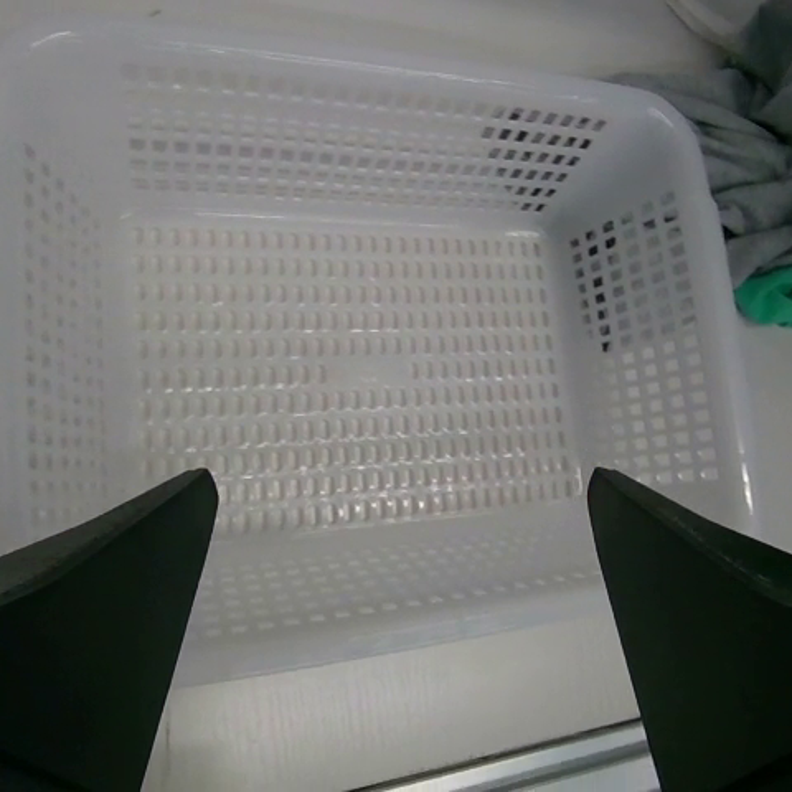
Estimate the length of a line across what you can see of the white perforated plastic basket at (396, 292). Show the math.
Real size ≈ 26.0 cm
Opposite edges: (358, 55), (358, 655)
Size in pixels = 655 - 55 = 600 px
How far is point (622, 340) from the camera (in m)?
0.389
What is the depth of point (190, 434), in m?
0.342
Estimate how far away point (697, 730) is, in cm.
9.6
